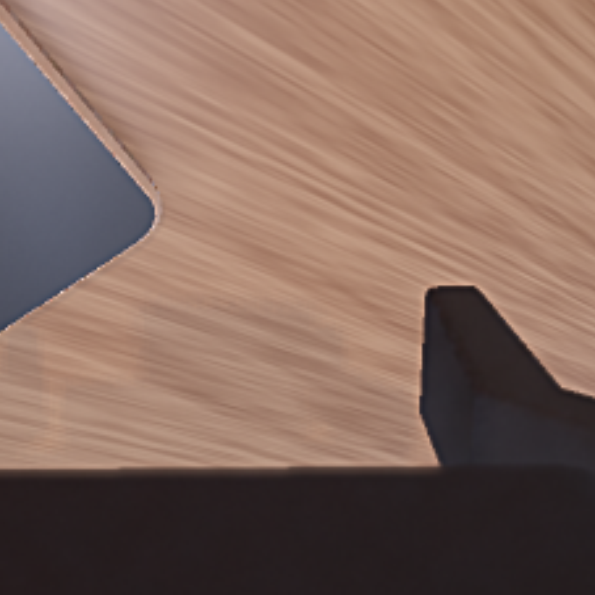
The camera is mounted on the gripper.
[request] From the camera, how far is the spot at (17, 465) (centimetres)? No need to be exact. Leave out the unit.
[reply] 26
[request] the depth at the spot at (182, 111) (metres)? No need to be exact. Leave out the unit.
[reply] 0.20
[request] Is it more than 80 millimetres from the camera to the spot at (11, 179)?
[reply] Yes.
